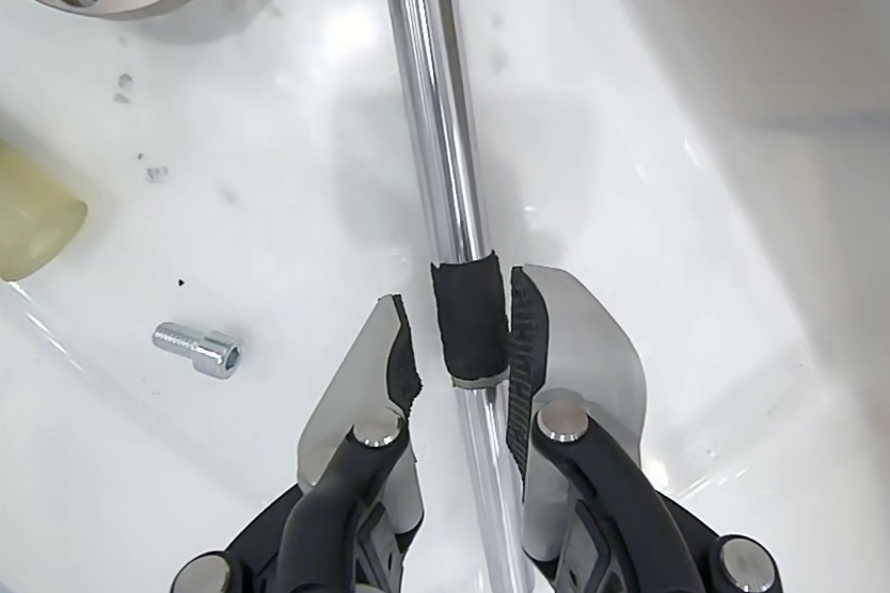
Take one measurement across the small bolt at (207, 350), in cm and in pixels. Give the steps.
Actual size ≈ 2.3 cm
Opposite edges: (155, 329), (238, 363)
Apparent size = √((238 − 155)² + (363 − 329)²) = 90 px
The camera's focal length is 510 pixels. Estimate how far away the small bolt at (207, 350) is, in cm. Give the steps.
Distance from the camera = focal length × actual size ÷ apparent size = 510 × 2.3 ÷ 90 = 13.0 cm
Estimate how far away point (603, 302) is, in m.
0.160
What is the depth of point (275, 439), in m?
0.159
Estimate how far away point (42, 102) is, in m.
0.121
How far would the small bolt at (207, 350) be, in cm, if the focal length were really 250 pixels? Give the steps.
Distance from the camera = focal length × actual size ÷ apparent size = 250 × 2.3 ÷ 90 = 6.4 cm
